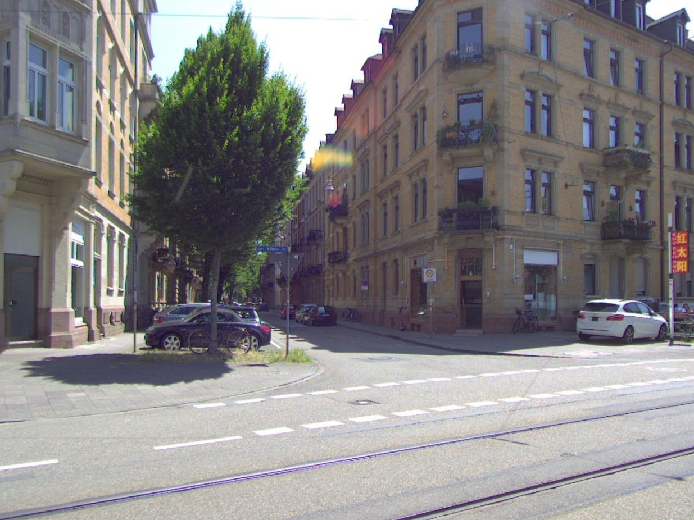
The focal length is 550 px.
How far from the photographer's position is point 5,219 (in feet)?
49.1

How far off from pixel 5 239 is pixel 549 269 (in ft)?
76.3

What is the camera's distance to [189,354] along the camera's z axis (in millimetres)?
12824

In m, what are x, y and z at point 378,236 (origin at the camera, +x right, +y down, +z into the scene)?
(1.97, -1.44, 35.75)

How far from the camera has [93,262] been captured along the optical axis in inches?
851

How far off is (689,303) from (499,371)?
16.1m

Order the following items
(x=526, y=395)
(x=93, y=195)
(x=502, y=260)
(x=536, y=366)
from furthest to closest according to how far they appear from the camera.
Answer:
1. (x=502, y=260)
2. (x=93, y=195)
3. (x=536, y=366)
4. (x=526, y=395)

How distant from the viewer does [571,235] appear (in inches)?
1130

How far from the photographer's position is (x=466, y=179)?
32104 millimetres

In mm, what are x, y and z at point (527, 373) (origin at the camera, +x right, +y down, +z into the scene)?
(3333, 2035, 10442)

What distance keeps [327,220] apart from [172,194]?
3806 centimetres

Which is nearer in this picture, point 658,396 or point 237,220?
point 658,396

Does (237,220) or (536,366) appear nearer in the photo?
(536,366)

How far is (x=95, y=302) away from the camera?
2149cm

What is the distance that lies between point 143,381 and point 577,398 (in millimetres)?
6964

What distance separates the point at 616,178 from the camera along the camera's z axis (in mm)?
31303

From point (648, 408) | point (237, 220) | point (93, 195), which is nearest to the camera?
point (648, 408)

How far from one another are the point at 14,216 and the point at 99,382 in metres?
8.80

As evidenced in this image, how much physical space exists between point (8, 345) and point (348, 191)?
1283 inches

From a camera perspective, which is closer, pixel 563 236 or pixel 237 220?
pixel 237 220

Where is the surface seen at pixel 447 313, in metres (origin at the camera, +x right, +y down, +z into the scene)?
(4.61, 2.37, 25.94)

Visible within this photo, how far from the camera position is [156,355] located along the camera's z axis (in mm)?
12431

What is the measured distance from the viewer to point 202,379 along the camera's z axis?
970cm
